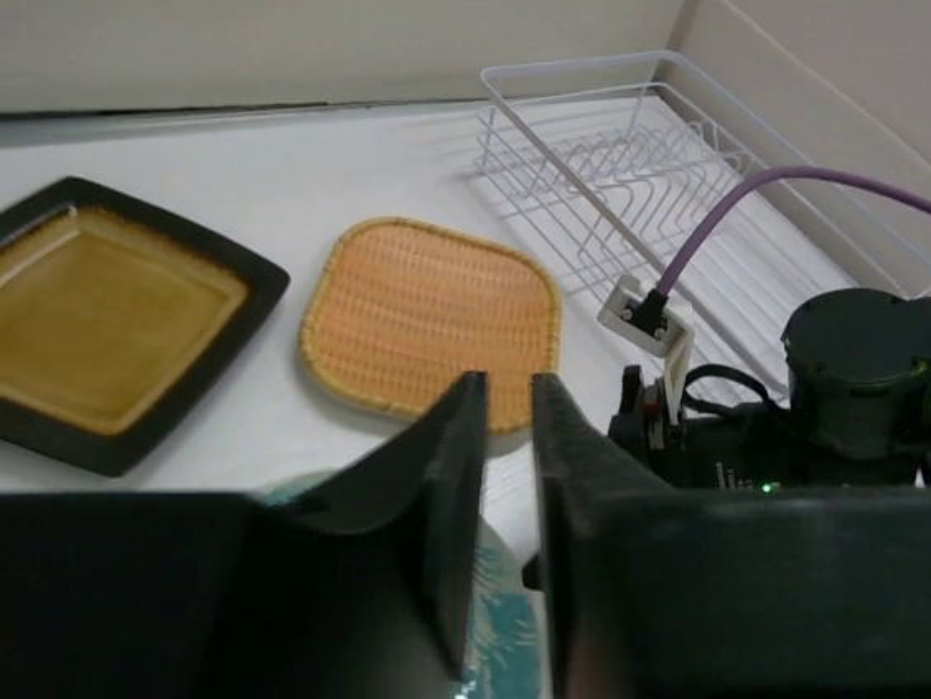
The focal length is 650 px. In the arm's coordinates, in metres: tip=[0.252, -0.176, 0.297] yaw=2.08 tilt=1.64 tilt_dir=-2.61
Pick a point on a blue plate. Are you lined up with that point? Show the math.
Blue plate: at (503, 658)
Where the gripper would land if lowered straight down: (373, 680)
Gap right in the picture ≈ 0.072 m
Gap up in the picture ≈ 0.019 m
Picture right, in the arm's axes = (cos(yaw), sin(yaw)) = (cos(2.08), sin(2.08)) = (-0.487, 0.873)
Picture up, in the arm's axes = (-sin(yaw), cos(yaw)) = (-0.873, -0.487)
Move = gap right * picture right + gap up * picture up = 0.072 * (-0.487, 0.873) + 0.019 * (-0.873, -0.487) = (-0.052, 0.054) m
New position = tip + move = (0.252, -0.176) + (-0.052, 0.054) = (0.200, -0.122) m
Length of the move = sqrt((-0.052)^2 + 0.054^2) = 0.075 m
Lined up (within 0.02 m)? 0.075 >= 0.02, so no
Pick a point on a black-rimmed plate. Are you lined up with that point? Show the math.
Black-rimmed plate: at (129, 304)
Where the gripper would land if lowered straight down: (373, 680)
Gap right in the picture ≈ -0.205 m
Gap up in the picture ≈ 0.221 m
Picture right, in the arm's axes = (cos(yaw), sin(yaw)) = (cos(2.08), sin(2.08)) = (-0.487, 0.873)
Picture up, in the arm's axes = (-sin(yaw), cos(yaw)) = (-0.873, -0.487)
Move = gap right * picture right + gap up * picture up = -0.205 * (-0.487, 0.873) + 0.221 * (-0.873, -0.487) = (-0.093, -0.287) m
New position = tip + move = (0.252, -0.176) + (-0.093, -0.287) = (0.159, -0.463) m
Length of the move = sqrt((-0.093)^2 + (-0.287)^2) = 0.302 m
Lined up (within 0.02 m)? 0.302 >= 0.02, so no
